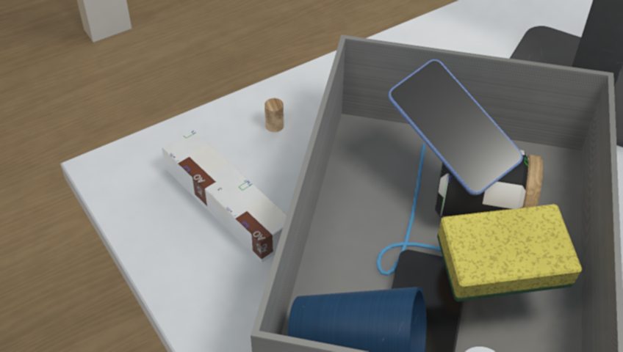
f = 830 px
160 cm: is the cylinder at pixel x=274, y=114 farther than that from the camera?
(A) Yes
(B) No
B
What distance separates the cup at pixel x=363, y=320 from the camera?
(A) 73.5 cm
(B) 113.8 cm
(C) 47.5 cm
A
Between the sponge at pixel x=508, y=252 and pixel x=507, y=34, which is further from where the shot was taken?
(A) pixel x=507, y=34
(B) the sponge at pixel x=508, y=252
A
distance from the cylinder at pixel x=274, y=114 to the sponge at pixel x=508, y=252?
(A) 147.7 cm
(B) 71.7 cm
(C) 34.9 cm
C
Of the phone at pixel x=455, y=127 and pixel x=93, y=287, is the latter farther from the camera?
(A) No
(B) Yes
B
Length of the straight line joining pixel x=433, y=323 and the phone at pixel x=455, y=127?
(A) 10.7 cm
(B) 5.6 cm
(C) 20.2 cm
(D) 38.5 cm
C
Where along the depth axis is pixel x=92, y=347, counting from the camera?
(A) 1681.6 cm
(B) 368.3 cm
(C) 786.9 cm
(D) 172.3 cm
D
What depth would a depth sensor at the camera report for pixel x=433, y=323?
(A) 127.4 cm
(B) 81.2 cm
B
